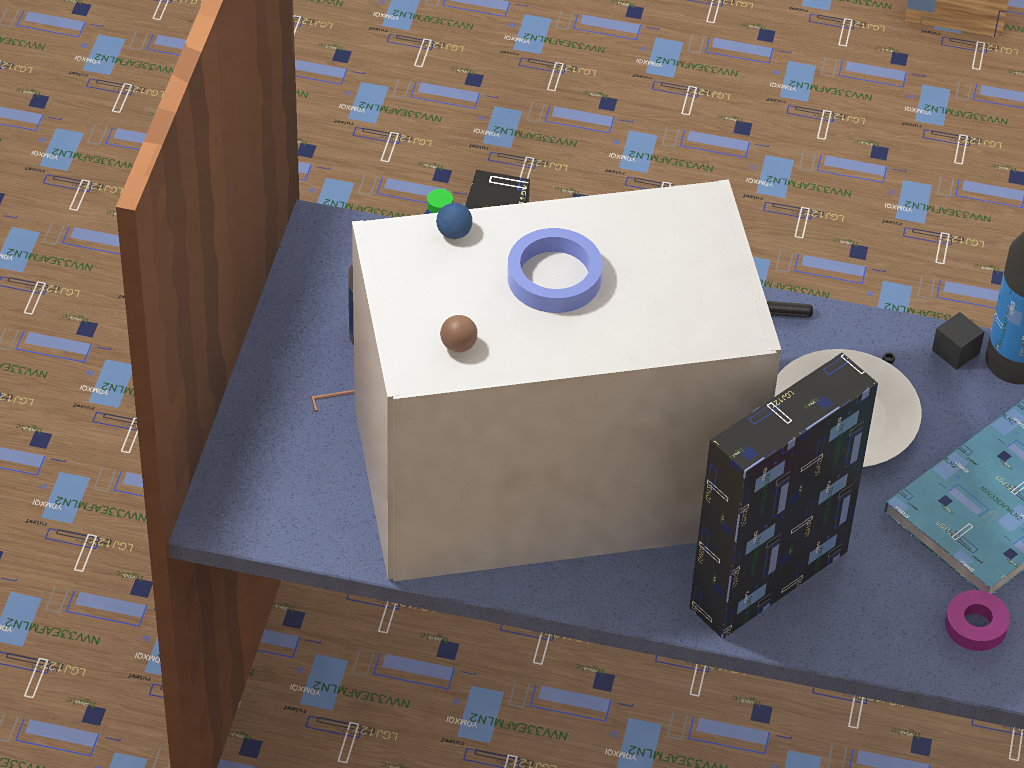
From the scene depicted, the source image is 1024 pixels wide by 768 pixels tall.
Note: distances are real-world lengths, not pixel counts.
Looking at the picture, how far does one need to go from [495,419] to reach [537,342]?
0.093m

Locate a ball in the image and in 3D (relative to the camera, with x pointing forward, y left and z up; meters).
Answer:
[454,221], at (3.415, 0.062, 0.176)

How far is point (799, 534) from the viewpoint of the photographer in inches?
136.42

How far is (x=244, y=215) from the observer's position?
11.928ft

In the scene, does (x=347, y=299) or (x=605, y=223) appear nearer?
(x=605, y=223)

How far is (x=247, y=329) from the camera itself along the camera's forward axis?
3772 mm

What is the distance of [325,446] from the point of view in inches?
144.24

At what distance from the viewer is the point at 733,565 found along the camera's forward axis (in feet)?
11.148

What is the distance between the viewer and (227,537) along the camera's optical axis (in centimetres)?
357.4

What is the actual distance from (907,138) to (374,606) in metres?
1.215

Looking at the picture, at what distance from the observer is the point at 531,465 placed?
11.236 feet

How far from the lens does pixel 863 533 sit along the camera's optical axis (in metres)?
3.604

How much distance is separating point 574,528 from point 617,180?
1370 mm

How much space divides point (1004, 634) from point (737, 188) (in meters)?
1.439

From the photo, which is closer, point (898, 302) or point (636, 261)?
point (636, 261)

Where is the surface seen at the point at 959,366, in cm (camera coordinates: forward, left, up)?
(376.7, -53.5, 2.1)

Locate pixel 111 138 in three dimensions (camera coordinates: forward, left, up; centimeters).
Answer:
(483.5, 61.5, 37.7)

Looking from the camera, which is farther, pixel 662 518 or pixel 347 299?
pixel 347 299
